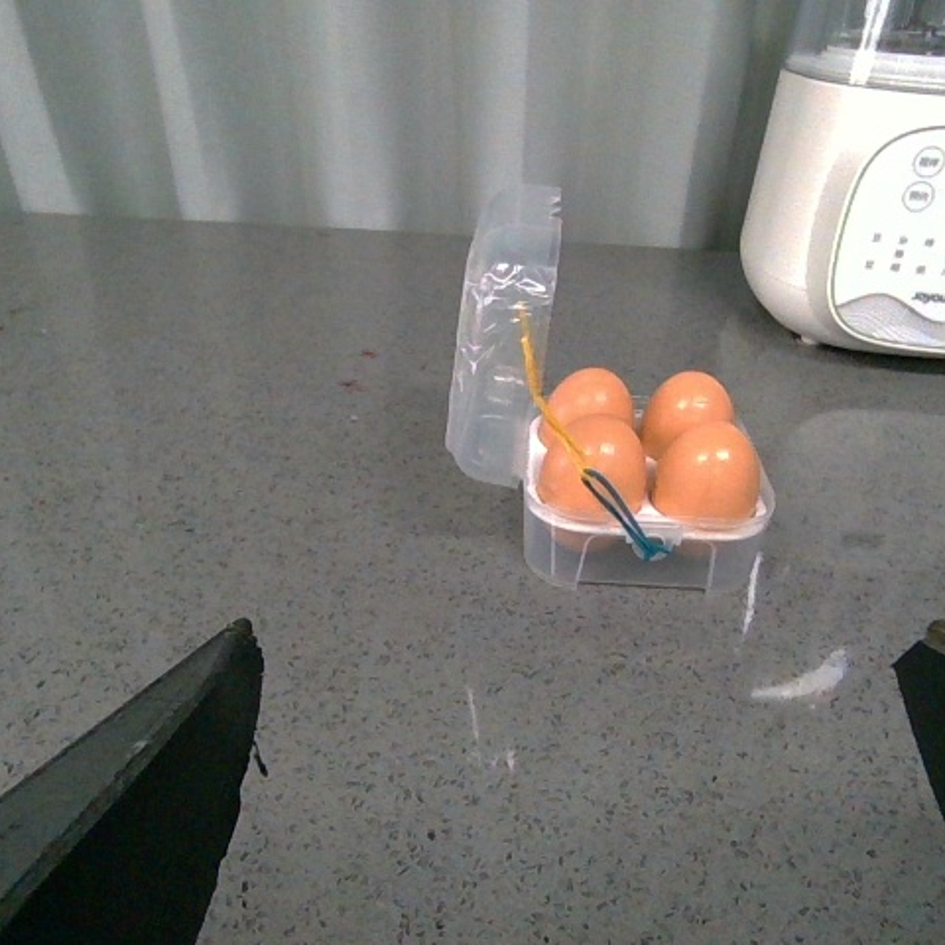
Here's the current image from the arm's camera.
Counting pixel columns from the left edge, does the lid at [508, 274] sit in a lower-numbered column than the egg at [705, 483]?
yes
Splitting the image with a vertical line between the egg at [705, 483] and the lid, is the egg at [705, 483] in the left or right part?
right
